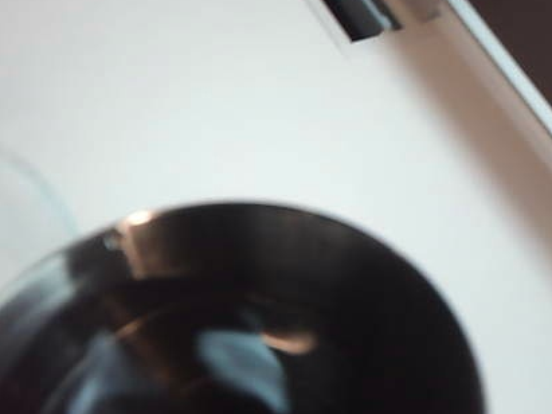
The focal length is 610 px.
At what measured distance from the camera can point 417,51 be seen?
506mm

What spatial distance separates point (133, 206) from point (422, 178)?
20.8 centimetres

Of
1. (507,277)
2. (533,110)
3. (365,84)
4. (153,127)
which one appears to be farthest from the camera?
(533,110)

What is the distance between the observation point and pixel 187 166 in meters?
0.371

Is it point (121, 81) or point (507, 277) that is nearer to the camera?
point (121, 81)

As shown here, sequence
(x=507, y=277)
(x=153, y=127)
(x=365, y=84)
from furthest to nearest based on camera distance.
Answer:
(x=365, y=84)
(x=507, y=277)
(x=153, y=127)

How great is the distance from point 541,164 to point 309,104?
212 millimetres

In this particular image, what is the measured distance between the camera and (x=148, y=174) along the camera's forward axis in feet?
1.178

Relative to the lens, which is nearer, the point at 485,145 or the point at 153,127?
the point at 153,127

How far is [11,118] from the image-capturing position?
34.6cm

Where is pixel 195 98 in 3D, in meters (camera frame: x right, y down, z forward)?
(-0.051, -0.069, 0.398)

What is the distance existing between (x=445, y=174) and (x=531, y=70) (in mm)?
128

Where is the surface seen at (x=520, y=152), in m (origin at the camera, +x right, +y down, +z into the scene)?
(0.203, -0.045, 0.494)

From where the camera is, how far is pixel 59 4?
0.394m

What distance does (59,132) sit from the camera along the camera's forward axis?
0.352 meters

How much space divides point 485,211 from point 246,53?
0.687 ft

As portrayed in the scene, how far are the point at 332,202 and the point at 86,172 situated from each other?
0.150m

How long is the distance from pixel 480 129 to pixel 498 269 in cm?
12.7

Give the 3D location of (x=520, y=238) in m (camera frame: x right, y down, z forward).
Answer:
(0.183, 0.024, 0.446)

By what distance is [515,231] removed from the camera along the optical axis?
0.447 metres

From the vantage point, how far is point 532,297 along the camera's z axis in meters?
0.422

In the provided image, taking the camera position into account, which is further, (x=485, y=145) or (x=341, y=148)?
(x=485, y=145)

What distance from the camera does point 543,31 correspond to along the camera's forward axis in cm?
46.8
